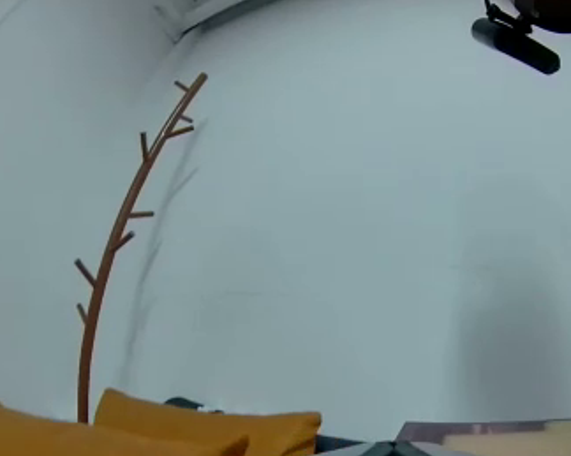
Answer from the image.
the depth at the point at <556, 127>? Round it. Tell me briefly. 46cm.
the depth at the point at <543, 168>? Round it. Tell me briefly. 43cm.
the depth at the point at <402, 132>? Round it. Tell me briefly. 65cm.
